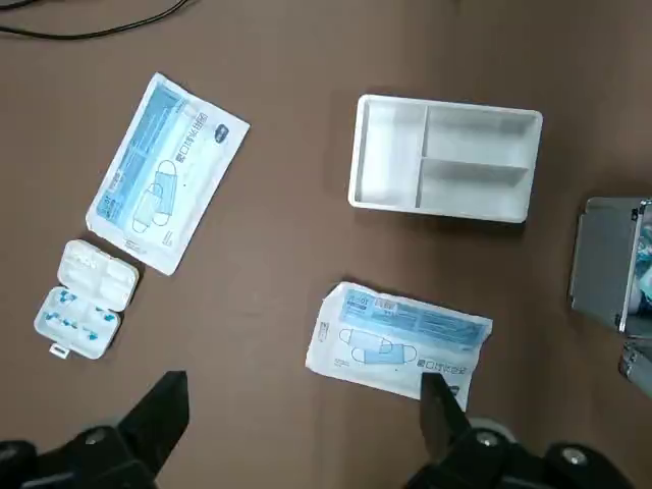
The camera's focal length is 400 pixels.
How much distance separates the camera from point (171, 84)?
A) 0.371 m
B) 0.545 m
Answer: B
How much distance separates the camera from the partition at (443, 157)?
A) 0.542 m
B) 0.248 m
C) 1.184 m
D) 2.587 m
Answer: A
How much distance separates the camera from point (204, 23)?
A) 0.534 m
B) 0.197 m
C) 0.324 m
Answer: A
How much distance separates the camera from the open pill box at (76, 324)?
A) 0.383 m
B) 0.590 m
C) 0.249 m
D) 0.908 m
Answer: B
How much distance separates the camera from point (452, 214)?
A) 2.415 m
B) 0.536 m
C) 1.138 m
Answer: B
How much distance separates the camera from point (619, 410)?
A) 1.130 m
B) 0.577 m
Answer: B
